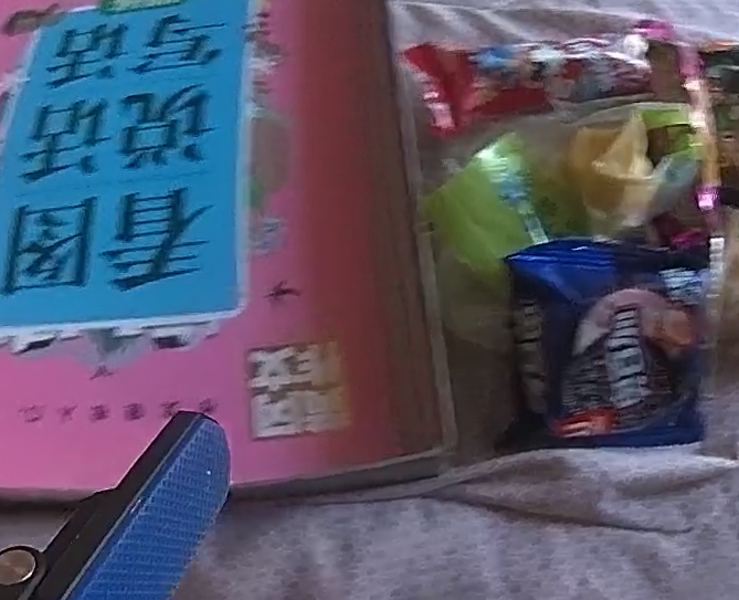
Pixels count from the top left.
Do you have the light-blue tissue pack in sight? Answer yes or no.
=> No
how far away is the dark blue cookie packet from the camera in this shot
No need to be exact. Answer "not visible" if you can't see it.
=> 7in
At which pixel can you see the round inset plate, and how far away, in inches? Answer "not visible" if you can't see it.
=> not visible
